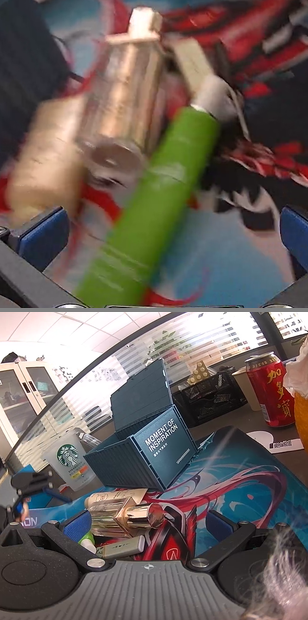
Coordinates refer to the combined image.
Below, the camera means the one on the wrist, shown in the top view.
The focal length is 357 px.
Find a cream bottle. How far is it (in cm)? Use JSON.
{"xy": [51, 156], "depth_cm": 19.3}
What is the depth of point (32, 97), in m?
0.251
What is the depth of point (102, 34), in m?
0.309
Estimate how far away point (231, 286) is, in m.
0.161
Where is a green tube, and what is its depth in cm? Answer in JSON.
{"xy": [155, 194], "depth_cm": 17.7}
